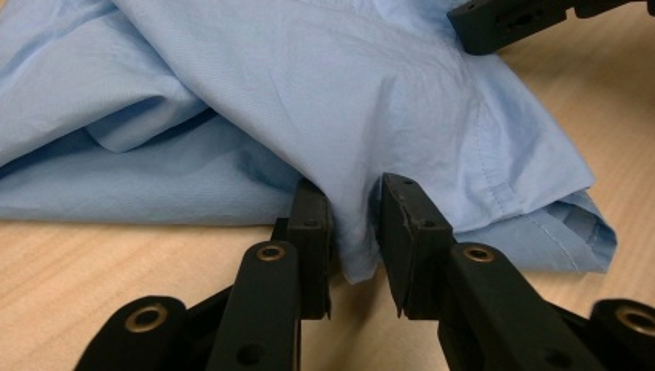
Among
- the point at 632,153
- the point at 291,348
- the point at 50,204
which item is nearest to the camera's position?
the point at 291,348

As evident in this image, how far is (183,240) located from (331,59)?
0.070m

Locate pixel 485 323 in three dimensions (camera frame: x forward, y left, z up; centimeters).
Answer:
(5.3, -2.5, -2.2)

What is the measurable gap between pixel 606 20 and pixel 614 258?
0.153 m

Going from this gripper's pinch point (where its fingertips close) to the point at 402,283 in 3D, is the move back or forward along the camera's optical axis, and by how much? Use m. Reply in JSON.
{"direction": "back", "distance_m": 0.037}

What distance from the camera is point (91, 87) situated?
0.307ft

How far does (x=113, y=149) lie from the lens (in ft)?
0.337

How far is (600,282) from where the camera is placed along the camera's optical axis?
0.098 meters

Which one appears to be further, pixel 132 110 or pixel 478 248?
pixel 132 110

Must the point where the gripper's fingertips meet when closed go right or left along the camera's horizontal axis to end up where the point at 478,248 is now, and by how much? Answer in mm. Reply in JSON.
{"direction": "right", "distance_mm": 21}

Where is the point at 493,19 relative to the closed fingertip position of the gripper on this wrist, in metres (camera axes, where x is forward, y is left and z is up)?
(0.017, -0.056, 0.073)

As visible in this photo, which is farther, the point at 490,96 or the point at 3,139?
the point at 490,96

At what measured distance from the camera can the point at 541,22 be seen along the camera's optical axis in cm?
12.8

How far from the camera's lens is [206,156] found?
106mm

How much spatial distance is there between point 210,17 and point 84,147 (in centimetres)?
5.7

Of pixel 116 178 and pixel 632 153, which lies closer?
pixel 116 178

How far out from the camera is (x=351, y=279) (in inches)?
3.64

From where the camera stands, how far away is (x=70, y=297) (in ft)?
0.337

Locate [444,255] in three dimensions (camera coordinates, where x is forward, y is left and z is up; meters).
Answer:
(0.072, -0.025, -0.015)

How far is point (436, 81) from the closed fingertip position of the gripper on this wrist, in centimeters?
5.7

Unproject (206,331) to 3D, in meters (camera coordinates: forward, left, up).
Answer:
(0.062, 0.023, -0.027)

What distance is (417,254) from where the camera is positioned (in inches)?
2.83

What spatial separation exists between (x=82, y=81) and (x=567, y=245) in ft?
0.488

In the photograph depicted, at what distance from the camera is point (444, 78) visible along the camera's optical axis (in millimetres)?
131

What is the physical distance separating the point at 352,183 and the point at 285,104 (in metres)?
0.028

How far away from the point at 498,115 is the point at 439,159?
0.137 ft

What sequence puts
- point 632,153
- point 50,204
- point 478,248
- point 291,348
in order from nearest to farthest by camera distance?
point 291,348, point 478,248, point 50,204, point 632,153
